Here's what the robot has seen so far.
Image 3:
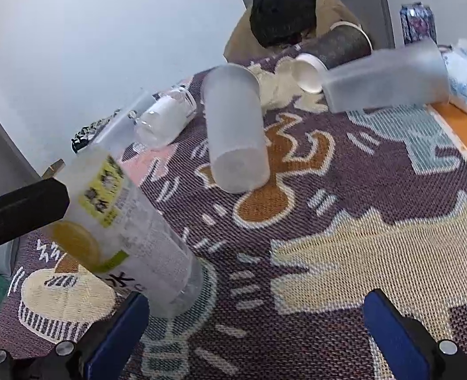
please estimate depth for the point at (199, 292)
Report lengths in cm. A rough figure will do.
20
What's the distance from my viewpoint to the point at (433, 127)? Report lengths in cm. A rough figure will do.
23
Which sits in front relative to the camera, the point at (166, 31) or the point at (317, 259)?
point at (317, 259)
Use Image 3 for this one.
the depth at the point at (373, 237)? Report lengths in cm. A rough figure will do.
18
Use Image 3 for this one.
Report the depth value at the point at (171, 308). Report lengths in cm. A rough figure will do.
18
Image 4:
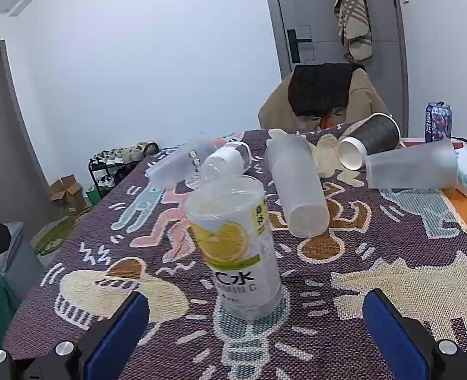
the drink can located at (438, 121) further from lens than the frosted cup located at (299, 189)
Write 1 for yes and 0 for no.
1
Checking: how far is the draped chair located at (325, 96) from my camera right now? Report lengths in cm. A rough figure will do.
101
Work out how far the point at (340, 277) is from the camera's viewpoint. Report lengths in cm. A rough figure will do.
27
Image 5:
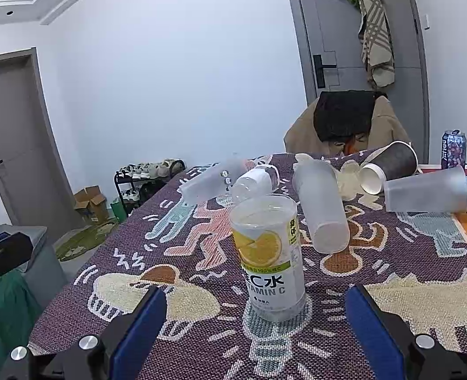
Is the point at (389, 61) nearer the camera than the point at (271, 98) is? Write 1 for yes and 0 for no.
1
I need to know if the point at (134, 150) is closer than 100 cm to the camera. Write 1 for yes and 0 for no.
0
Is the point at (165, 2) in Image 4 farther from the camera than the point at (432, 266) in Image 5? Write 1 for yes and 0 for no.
1
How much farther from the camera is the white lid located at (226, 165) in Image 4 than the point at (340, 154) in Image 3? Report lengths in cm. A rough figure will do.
23
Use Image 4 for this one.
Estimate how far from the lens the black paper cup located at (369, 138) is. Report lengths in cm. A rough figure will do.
46
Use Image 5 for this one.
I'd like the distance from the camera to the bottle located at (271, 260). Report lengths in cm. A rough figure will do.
23
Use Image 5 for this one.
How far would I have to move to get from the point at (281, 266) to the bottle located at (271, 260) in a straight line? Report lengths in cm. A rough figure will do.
1
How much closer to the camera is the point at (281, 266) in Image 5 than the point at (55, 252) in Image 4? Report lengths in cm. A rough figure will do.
173
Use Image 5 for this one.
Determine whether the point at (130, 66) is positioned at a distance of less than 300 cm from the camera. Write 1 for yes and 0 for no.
1
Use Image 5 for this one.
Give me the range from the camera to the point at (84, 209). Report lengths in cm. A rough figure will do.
257
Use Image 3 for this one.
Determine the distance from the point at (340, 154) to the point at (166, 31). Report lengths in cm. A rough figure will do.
176
